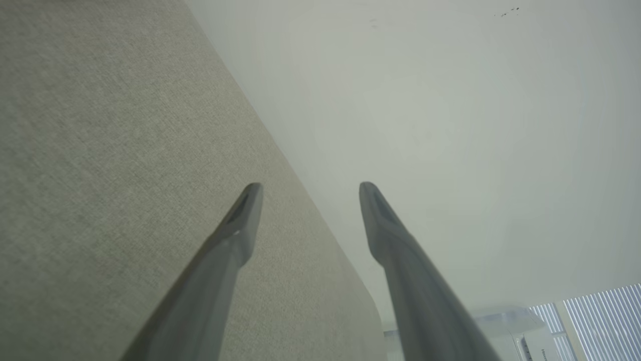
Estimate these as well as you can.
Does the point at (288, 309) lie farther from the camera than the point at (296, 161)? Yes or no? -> no
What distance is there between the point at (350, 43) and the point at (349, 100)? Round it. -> About 5 in, straight-line.
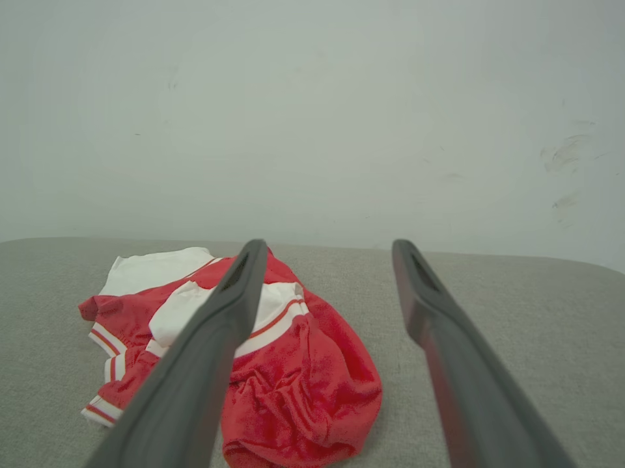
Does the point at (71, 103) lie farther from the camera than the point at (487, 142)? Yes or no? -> yes
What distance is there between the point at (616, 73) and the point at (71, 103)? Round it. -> About 41 in, straight-line.
